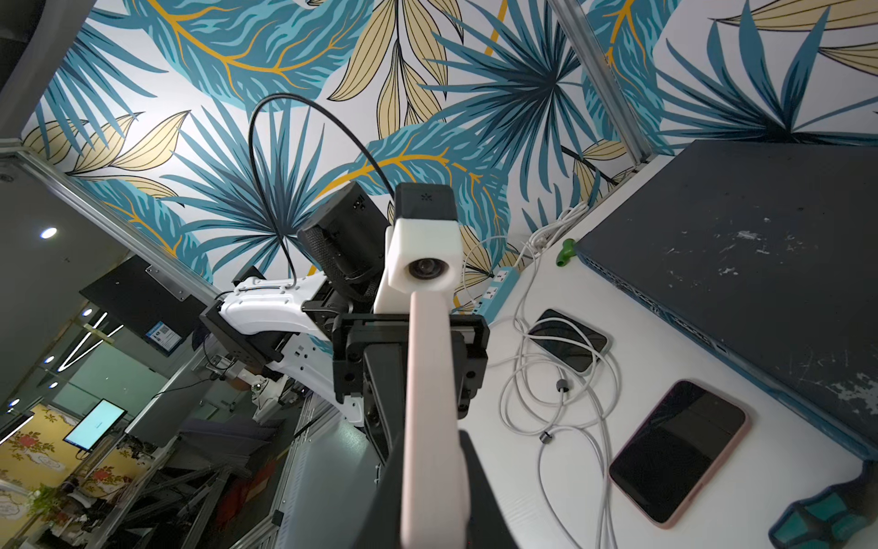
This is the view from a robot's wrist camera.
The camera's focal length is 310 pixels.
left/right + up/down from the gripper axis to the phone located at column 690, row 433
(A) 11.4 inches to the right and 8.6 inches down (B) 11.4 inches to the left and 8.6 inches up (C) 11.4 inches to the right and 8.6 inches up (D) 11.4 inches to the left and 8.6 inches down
A
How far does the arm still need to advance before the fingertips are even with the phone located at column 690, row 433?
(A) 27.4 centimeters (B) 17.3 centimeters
B
